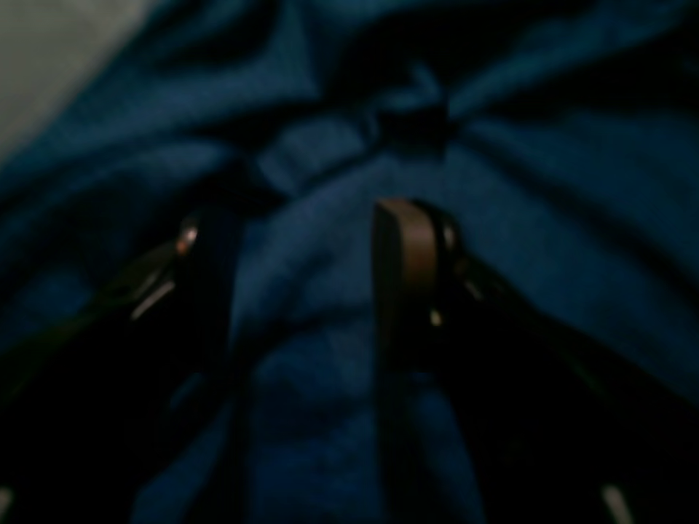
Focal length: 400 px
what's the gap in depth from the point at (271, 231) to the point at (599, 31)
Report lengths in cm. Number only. 2.9
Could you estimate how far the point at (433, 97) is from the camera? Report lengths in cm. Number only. 16.2
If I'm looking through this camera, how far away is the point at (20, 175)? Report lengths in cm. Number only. 14.5
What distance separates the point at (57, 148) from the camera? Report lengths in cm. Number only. 15.0
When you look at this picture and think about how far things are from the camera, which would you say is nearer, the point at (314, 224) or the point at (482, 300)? point at (482, 300)
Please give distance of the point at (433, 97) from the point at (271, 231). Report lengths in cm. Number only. 8.5
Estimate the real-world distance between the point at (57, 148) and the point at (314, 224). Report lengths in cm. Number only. 10.9
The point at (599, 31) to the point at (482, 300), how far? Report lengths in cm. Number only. 16.5
